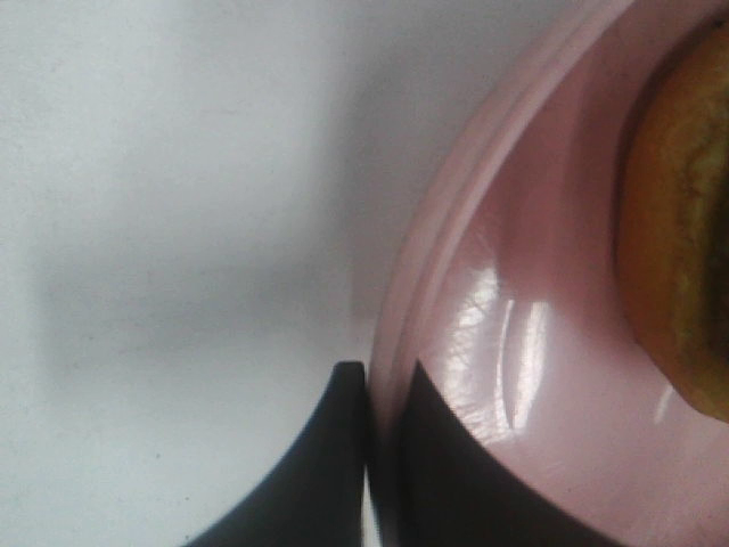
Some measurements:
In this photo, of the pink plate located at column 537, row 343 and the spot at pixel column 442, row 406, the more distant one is the pink plate located at column 537, row 343.
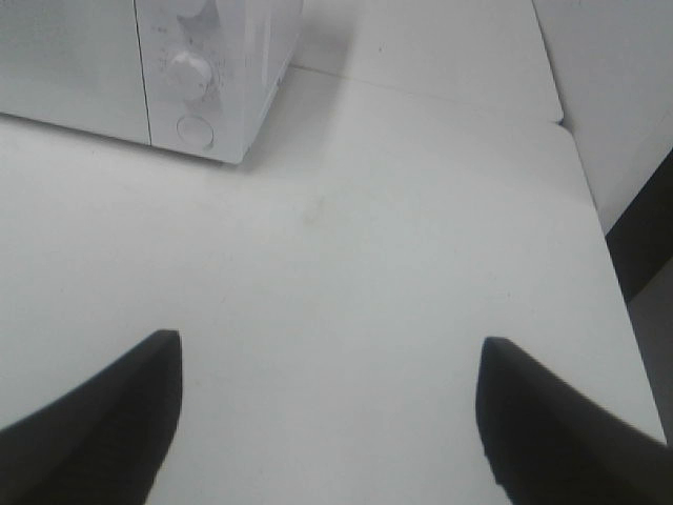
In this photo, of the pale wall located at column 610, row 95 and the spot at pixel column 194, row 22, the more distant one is the pale wall located at column 610, row 95.
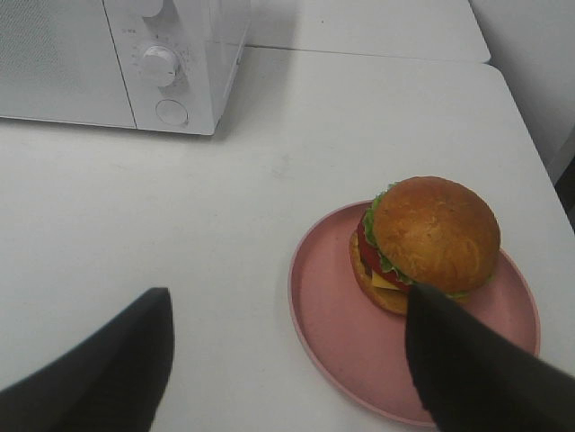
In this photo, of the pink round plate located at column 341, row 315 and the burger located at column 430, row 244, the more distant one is the pink round plate.
